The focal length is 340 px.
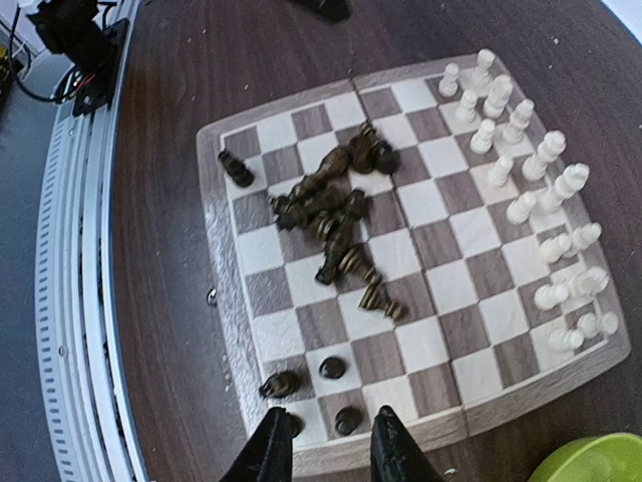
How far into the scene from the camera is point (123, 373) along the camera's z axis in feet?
0.820

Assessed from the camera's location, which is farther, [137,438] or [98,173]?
[98,173]

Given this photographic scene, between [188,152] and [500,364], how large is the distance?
0.317 metres

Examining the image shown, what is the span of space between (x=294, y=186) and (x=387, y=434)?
19.8cm

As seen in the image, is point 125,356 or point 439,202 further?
point 125,356

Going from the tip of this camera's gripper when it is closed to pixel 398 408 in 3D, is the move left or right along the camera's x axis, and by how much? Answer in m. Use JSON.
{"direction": "right", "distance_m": 0.044}

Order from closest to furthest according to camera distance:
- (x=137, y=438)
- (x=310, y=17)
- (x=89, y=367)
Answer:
1. (x=137, y=438)
2. (x=89, y=367)
3. (x=310, y=17)

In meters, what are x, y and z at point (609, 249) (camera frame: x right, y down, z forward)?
(0.240, 0.010, 0.220)

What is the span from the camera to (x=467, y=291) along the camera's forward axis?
20.7cm

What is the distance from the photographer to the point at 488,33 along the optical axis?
302mm

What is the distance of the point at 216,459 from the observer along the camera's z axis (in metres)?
0.219

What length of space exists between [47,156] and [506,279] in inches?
21.16

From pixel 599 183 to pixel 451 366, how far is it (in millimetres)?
217

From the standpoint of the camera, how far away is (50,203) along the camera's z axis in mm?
320

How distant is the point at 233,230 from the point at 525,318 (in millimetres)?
215

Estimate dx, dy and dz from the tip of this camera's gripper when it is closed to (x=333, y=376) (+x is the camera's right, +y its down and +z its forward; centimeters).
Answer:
(0.3, 3.0, 10.7)

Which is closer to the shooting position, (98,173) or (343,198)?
(343,198)

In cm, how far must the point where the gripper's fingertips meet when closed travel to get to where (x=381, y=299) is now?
12.1

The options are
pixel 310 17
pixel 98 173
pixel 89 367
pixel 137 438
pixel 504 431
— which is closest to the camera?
pixel 504 431

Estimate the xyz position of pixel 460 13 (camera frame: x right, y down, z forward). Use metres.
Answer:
(0.157, -0.261, 0.316)

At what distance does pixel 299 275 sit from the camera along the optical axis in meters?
0.228

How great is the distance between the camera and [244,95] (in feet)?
1.036

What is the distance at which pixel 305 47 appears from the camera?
0.325 m

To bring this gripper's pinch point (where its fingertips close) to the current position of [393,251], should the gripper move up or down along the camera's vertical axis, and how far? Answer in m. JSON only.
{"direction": "up", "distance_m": 0.046}

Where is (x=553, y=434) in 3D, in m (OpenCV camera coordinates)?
(0.171, 0.148, 0.188)

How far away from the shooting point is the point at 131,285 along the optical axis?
0.273m

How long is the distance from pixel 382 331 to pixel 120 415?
24.2 centimetres
